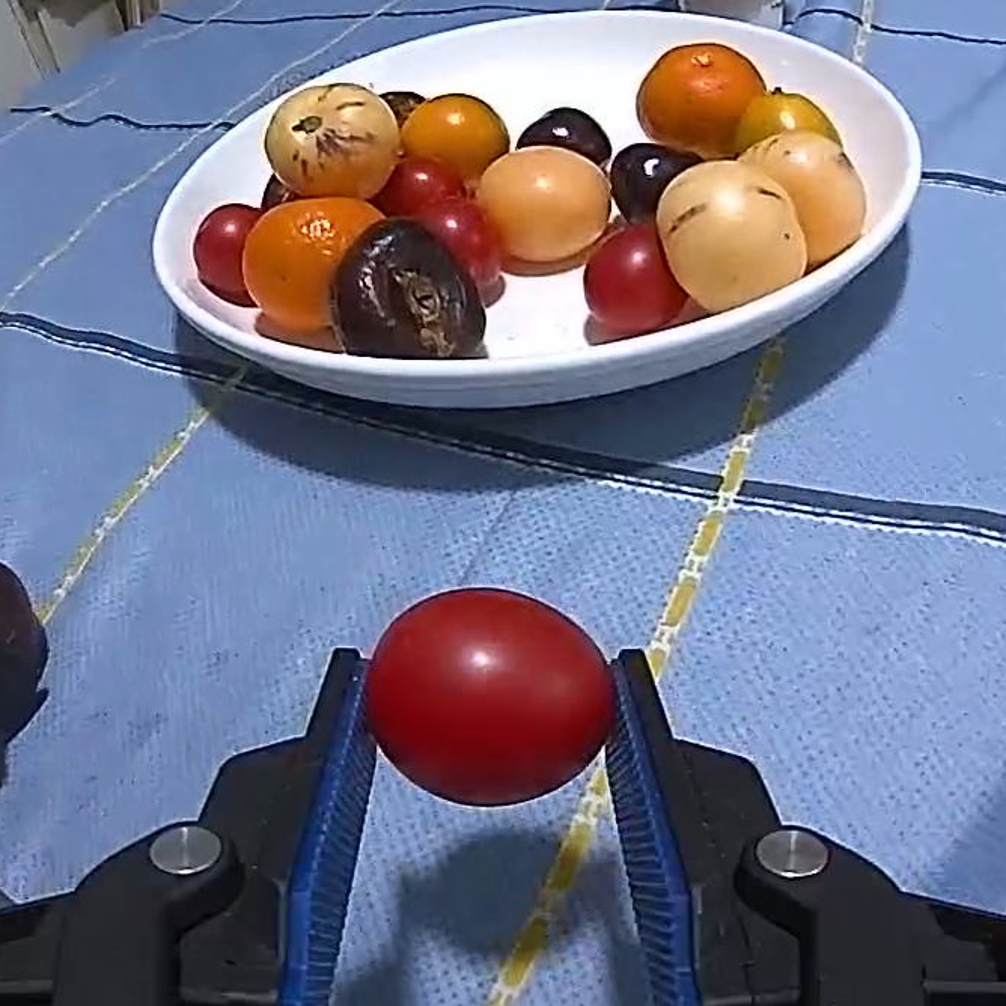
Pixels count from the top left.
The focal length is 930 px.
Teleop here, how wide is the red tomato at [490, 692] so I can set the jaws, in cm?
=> It's about 3.0 cm across.
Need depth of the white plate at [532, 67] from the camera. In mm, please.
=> 380 mm, roughly.
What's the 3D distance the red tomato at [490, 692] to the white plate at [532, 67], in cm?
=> That's roughly 33.5 cm.
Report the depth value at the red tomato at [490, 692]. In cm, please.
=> Roughly 10.6 cm.
